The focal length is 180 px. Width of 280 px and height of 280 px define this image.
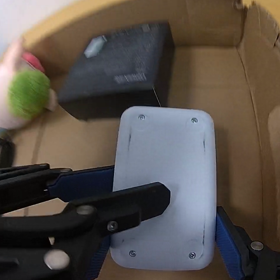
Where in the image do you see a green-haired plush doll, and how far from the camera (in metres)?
[13, 99], 0.170 metres

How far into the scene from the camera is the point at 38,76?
7.48 inches

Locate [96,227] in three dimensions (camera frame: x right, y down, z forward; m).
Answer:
(-0.018, 0.033, 0.064)

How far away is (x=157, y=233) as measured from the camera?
0.306 ft

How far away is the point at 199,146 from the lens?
0.107 m

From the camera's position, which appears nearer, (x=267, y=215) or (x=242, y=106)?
(x=267, y=215)

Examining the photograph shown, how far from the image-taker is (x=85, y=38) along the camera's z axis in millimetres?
196

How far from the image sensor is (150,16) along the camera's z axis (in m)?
0.162

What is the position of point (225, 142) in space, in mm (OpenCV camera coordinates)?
(70, 1, 138)

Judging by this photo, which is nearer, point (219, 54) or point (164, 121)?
point (164, 121)

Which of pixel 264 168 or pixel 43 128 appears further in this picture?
pixel 43 128

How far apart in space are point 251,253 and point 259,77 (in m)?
0.132

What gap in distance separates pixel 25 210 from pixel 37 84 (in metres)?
0.156

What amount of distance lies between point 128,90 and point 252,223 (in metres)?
0.139

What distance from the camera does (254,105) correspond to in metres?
0.138

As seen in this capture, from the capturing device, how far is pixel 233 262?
2.33 inches

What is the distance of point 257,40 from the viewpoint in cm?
11.6

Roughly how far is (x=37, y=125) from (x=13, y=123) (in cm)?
4.1
